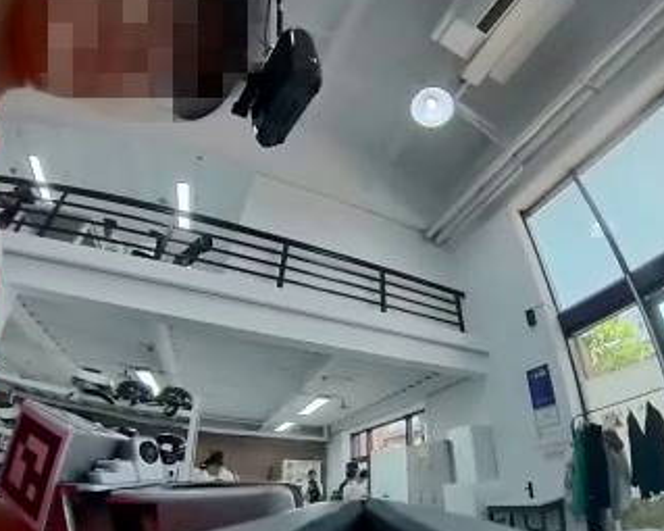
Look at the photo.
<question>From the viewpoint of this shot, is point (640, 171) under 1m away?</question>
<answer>No.</answer>
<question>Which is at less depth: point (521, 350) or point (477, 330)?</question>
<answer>point (521, 350)</answer>
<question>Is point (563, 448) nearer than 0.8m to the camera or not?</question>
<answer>No.</answer>
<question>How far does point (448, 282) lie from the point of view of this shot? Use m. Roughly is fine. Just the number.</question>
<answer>4.0</answer>
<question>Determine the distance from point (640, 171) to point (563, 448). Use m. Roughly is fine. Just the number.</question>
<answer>2.8</answer>
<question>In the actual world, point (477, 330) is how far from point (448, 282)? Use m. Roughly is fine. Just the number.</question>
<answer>0.8</answer>
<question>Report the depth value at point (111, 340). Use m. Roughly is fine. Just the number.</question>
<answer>3.2</answer>
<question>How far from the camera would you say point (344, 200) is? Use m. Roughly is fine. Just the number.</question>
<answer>4.2</answer>
